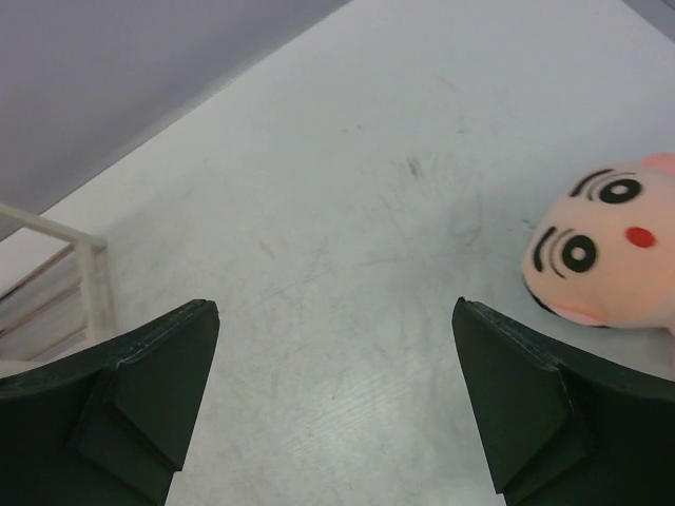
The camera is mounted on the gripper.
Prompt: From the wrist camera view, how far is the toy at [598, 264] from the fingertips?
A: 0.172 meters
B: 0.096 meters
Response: A

